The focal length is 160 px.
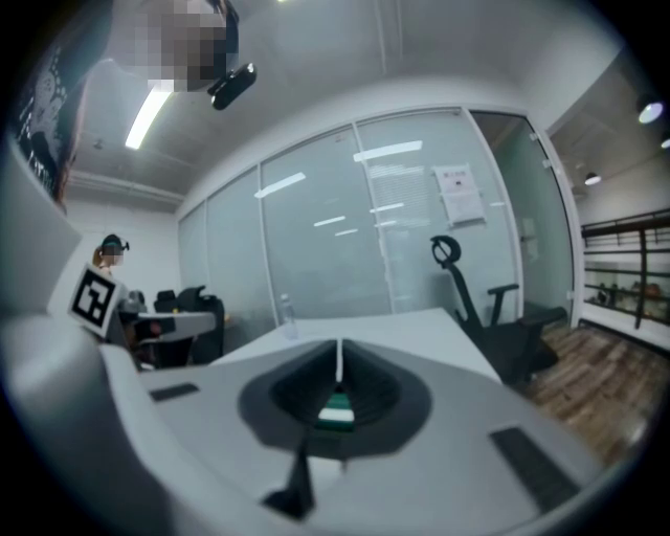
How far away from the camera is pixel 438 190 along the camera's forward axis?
40.57 inches

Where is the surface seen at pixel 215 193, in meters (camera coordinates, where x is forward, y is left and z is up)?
(1.756, 1.751, 0.995)

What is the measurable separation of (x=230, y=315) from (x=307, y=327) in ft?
4.60

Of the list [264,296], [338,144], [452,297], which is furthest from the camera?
[264,296]

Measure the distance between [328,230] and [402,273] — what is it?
682 mm

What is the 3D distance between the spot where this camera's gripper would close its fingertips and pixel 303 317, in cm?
137.7

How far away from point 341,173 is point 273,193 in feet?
2.35

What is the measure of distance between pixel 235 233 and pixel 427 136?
86.12 inches

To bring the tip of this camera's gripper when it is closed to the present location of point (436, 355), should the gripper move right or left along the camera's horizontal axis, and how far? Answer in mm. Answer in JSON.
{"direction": "right", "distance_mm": 312}

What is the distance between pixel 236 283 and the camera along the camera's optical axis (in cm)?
162.0

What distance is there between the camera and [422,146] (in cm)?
104.2

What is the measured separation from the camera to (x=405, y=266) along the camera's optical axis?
3.677ft

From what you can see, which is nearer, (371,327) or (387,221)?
(371,327)

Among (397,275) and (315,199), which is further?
(315,199)

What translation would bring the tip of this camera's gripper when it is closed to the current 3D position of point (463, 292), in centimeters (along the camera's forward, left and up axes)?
(50.3, -57.4, -7.9)

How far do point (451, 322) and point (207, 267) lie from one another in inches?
103.35

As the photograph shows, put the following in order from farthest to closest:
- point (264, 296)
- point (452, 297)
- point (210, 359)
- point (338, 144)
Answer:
point (264, 296) > point (338, 144) > point (452, 297) > point (210, 359)

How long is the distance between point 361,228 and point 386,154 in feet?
2.23

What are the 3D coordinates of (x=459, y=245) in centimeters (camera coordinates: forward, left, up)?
(62.9, -55.6, 8.6)

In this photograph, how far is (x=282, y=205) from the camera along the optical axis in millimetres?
1411

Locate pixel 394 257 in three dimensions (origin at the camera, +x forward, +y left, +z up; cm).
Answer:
(114.3, -40.7, 5.2)

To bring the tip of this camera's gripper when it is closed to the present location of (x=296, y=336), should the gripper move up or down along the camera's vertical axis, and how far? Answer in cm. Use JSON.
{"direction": "down", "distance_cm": 32.8}

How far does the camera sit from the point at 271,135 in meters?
1.48

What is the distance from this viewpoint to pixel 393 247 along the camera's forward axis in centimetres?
114.3

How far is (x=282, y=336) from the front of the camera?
2.629 feet

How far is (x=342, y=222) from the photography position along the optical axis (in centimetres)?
124.7
